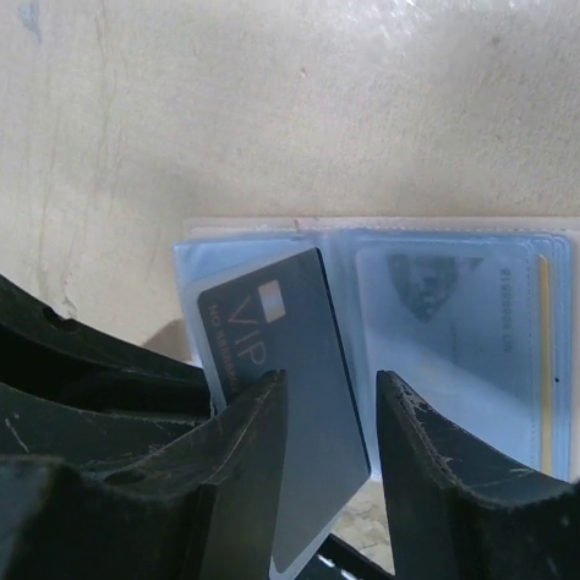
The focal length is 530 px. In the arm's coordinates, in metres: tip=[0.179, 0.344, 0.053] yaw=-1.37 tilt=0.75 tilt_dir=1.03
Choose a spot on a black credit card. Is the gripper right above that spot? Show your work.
Black credit card: at (266, 311)
Spot straight below the gripper: (389, 344)
Offset right in the image ≈ -0.021 m
Offset up in the image ≈ 0.019 m
Image right, in the arm's axes = (cos(yaw), sin(yaw)) = (cos(-1.37), sin(-1.37)) = (0.199, -0.980)
Image up, in the arm's axes = (-sin(yaw), cos(yaw)) = (0.980, 0.199)
Move = offset right · image right + offset up · image up = -0.021 · (0.199, -0.980) + 0.019 · (0.980, 0.199) = (0.014, 0.024) m
New position = tip + move = (0.179, 0.344) + (0.014, 0.024) = (0.193, 0.368) m
Distance to move = √(0.014² + 0.024²) = 0.028 m
Lined up (within 0.02 m)? 0.028 ≥ 0.02, so no
